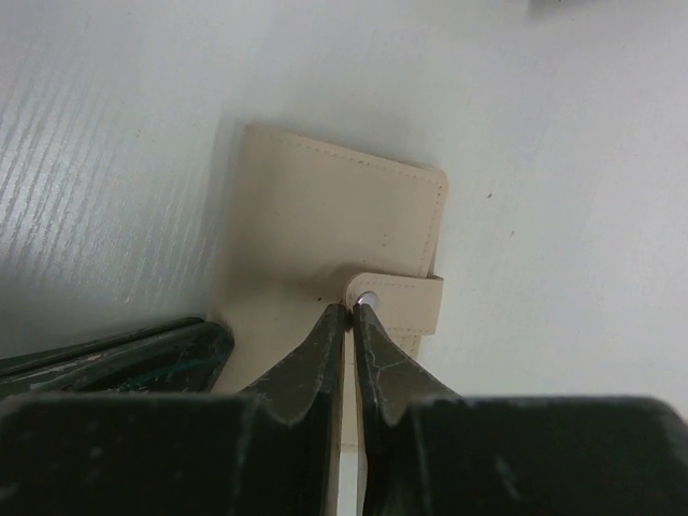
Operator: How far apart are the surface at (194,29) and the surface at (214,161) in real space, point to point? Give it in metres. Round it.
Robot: From the surface at (194,29) to the surface at (214,161) it is 0.04 m.
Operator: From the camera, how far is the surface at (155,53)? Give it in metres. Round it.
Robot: The surface at (155,53) sits 0.14 m from the camera.
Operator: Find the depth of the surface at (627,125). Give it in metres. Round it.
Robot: From the viewpoint of this photo, the surface at (627,125) is 0.22 m away.
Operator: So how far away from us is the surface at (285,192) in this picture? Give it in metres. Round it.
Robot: In this image, the depth of the surface at (285,192) is roughly 0.15 m.
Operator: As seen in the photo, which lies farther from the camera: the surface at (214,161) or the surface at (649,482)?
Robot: Of the pair the surface at (214,161) and the surface at (649,482), the one farther out is the surface at (214,161).
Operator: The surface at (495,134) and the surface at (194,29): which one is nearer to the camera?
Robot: Between the surface at (495,134) and the surface at (194,29), the one closer to the camera is the surface at (194,29).
